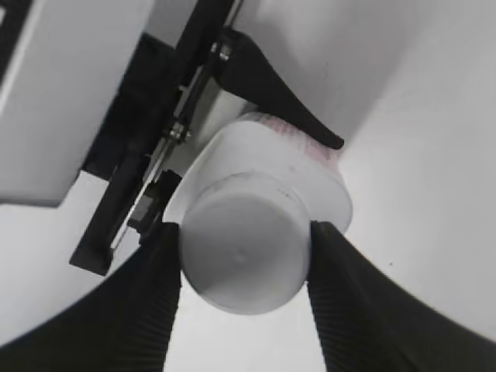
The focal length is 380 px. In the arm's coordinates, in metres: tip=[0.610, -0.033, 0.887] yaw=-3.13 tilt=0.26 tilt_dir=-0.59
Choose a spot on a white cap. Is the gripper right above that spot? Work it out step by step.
White cap: pixel (242, 252)
Where the gripper would land: (246, 251)
Gap right in the picture ≈ 0.001 m
Gap up in the picture ≈ 0.007 m
Picture right, in the arm's axes = (cos(yaw), sin(yaw)) = (cos(-3.13), sin(-3.13)) = (-1.000, -0.012)
Picture up, in the arm's axes = (-sin(yaw), cos(yaw)) = (0.012, -1.000)
Move = gap right · picture right + gap up · picture up = 0.001 · (-1.000, -0.012) + 0.007 · (0.012, -1.000) = (-0.001, -0.007) m
Goal = tip + move = (0.610, -0.033) + (-0.001, -0.007) = (0.609, -0.040) m
Length of the move = √((-0.001)² + (-0.007)²) = 0.007 m
Lined up (within 0.02 m)? 0.007 < 0.02, so yes
